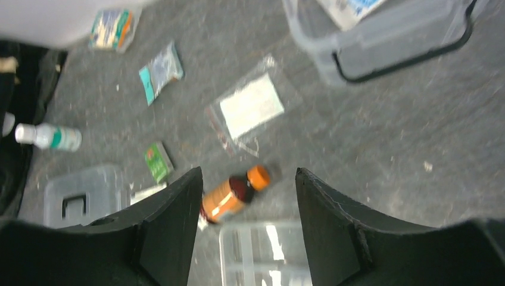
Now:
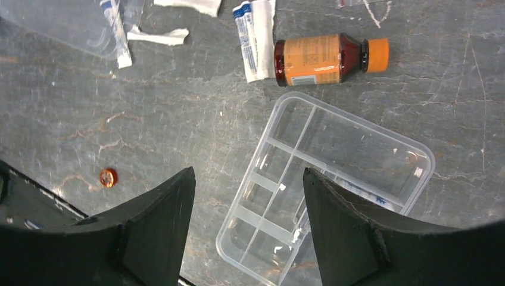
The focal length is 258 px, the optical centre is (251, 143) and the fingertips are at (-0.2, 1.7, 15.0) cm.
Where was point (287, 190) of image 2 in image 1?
out of view
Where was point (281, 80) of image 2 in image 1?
[213, 223]
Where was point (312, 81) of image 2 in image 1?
[230, 213]
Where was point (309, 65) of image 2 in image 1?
[220, 205]
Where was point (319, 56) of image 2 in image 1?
[222, 198]
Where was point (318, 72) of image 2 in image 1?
[228, 207]
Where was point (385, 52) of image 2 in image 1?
[256, 174]
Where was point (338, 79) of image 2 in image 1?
[243, 204]
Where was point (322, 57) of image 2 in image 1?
[223, 197]
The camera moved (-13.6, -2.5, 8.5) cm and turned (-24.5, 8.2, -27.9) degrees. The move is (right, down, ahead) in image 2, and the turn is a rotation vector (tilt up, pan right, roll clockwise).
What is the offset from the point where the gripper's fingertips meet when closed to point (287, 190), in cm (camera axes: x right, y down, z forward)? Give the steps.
Same point in image 1: out of view, so can't triangulate
Depth by eye ≈ 29.1 cm
Right of the camera = (x - centre x) * depth / focal length = (287 - 251) * 29.1 / 258 = 4.1 cm
Down from the camera = (y - centre y) * depth / focal length = (190 - 143) * 29.1 / 258 = 5.3 cm
Offset = (right, down, depth) - fingertips = (4.1, 5.3, 29.1) - (-0.2, 1.7, 15.0) = (4.3, 3.6, 14.1) cm
Between the fingers? no
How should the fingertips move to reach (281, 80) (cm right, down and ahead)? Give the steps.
Same point in image 1: (213, 223)
Lens distortion: small
With the camera's turn undone = (213, 223) rotated by (24.5, -8.2, 27.9) degrees = (169, 78)
Shift in x = 169 - 281 = -112 px
Pixels from centre = 169 - 251 = -82 px
Depth = (focal length * move right - pixels from centre * move ahead) / shift = (258 * (-13.6) - (-82) * 8.5) / (-112) = (-3508.8 - (-697)) / (-112) = -2811.8 / (-112) = 25.1 cm
Right of the camera = (x - centre x) * depth / focal length = (281 - 251) * 25.1 / 258 = 2.9 cm
Down from the camera = (y - centre y) * depth / focal length = (80 - 143) * 25.1 / 258 = -6.1 cm
Offset = (right, down, depth) - fingertips = (2.9, -6.1, 25.1) - (-0.2, 1.7, 15.0) = (3.1, -7.8, 10.1) cm
Between the fingers? no
